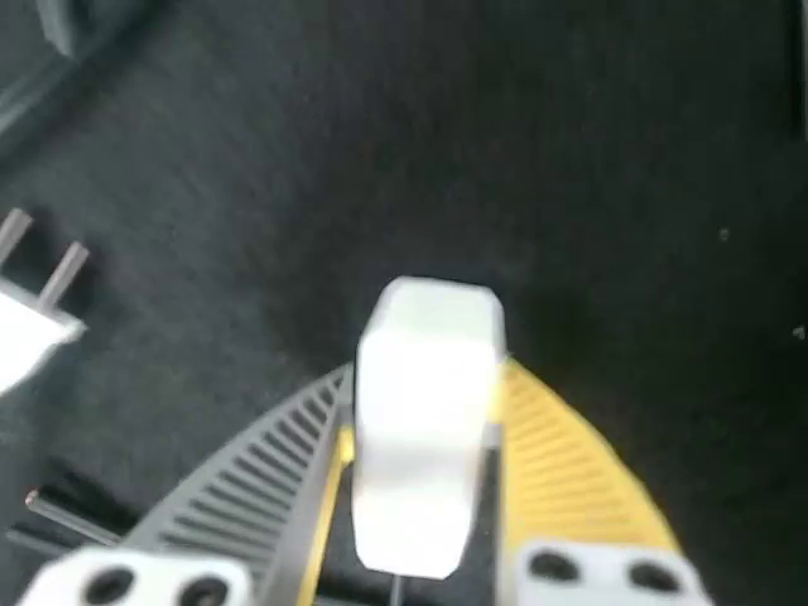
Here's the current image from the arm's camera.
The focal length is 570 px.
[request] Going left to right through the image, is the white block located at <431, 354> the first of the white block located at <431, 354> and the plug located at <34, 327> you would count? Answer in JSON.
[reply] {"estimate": "no"}
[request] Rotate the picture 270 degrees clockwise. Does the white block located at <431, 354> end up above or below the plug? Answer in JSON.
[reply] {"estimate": "above"}
